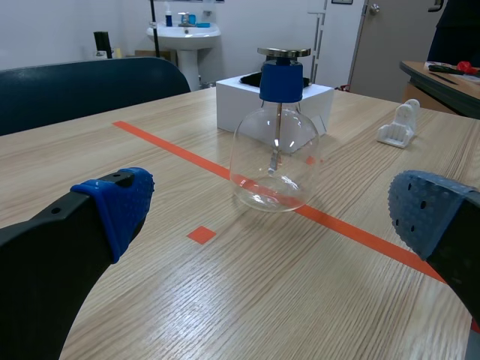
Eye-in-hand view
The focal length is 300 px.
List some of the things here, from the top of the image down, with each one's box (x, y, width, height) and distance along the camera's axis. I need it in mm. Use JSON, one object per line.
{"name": "gray door", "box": [350, 0, 92, 102], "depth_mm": 2312}
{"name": "soap bottle", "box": [164, 2, 8, 25], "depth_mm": 2352}
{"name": "silver faucet", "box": [178, 12, 18, 15], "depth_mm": 2391}
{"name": "white pedestal sink", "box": [146, 23, 74, 68], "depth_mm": 2204}
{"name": "soap bottle", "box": [230, 49, 90, 163], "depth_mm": 263}
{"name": "dark blue chair", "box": [0, 58, 190, 78], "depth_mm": 515}
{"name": "white box", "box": [216, 75, 118, 60], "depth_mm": 465}
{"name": "white plastic clip", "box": [377, 104, 39, 44], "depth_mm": 475}
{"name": "orange square sticker", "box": [188, 226, 28, 18], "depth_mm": 276}

